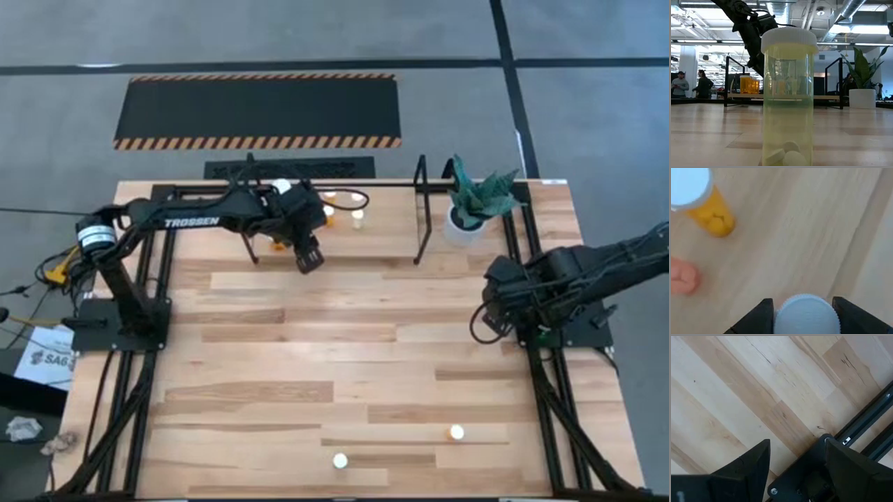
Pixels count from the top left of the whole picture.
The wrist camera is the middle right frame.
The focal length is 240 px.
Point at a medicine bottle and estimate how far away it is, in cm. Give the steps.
Location: (807, 329)
Edges: (773, 329), (840, 329)
Span in the image = 840 - 773 = 67 px
Physical span ≈ 2.5 cm
Distance from the camera = focal length * physical span / span in the image = 240 * 2.5 / 67 = 9.0 cm
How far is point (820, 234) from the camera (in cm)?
16.5
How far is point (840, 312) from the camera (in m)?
0.092
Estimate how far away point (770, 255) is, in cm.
16.4
